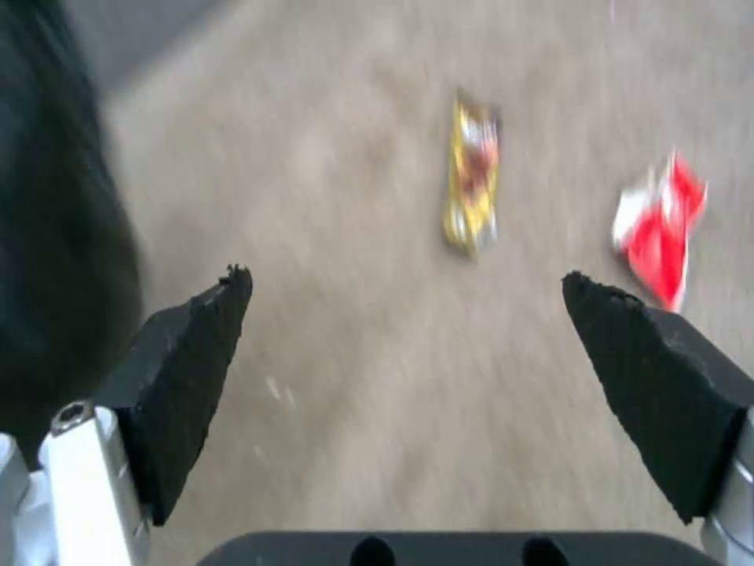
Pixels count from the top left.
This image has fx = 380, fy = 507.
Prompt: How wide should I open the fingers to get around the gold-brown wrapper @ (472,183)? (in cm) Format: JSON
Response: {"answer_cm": 6.8}

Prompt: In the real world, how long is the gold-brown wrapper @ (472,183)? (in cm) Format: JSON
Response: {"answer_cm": 20.4}

